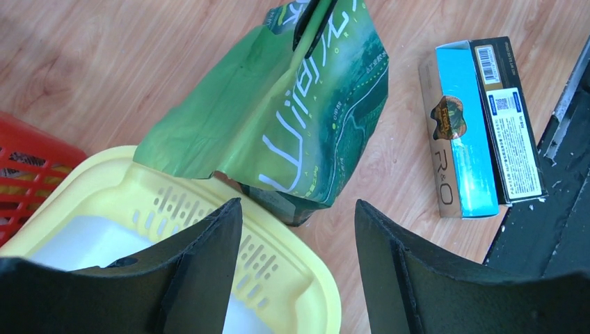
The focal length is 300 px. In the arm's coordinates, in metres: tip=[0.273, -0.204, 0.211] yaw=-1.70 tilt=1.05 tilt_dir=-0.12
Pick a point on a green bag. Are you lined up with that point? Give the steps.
Green bag: pixel (273, 122)
Going straight down, the gripper lands at: (300, 212)
Gap right in the picture ≈ -0.013 m
Gap up in the picture ≈ 0.043 m
Picture right, in the arm's axes = (cos(yaw), sin(yaw)) = (cos(-1.70), sin(-1.70)) = (-0.129, -0.992)
Picture up, in the arm's axes = (-sin(yaw), cos(yaw)) = (0.992, -0.129)
Move = gap right × picture right + gap up × picture up = -0.013 × (-0.129, -0.992) + 0.043 × (0.992, -0.129) = (0.044, 0.007) m
Goal = tip + move = (0.273, -0.204) + (0.044, 0.007) = (0.317, -0.197) m
Length of the move = √(0.044² + 0.007²) = 0.045 m
Lined up (within 0.02 m)? 0.045 ≥ 0.02, so no
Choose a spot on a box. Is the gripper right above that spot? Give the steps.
Box: pixel (480, 132)
Going straight down, the gripper lands at: (300, 212)
Gap right in the picture ≈ 0.190 m
Gap up in the picture ≈ 0.085 m
Picture right, in the arm's axes = (cos(yaw), sin(yaw)) = (cos(-1.70), sin(-1.70)) = (-0.129, -0.992)
Picture up, in the arm's axes = (-sin(yaw), cos(yaw)) = (0.992, -0.129)
Move = gap right × picture right + gap up × picture up = 0.190 × (-0.129, -0.992) + 0.085 × (0.992, -0.129) = (0.060, -0.199) m
Goal = tip + move = (0.273, -0.204) + (0.060, -0.199) = (0.333, -0.403) m
Length of the move = √(0.060² + (-0.199)²) = 0.208 m
Lined up (within 0.02 m)? 0.208 ≥ 0.02, so no
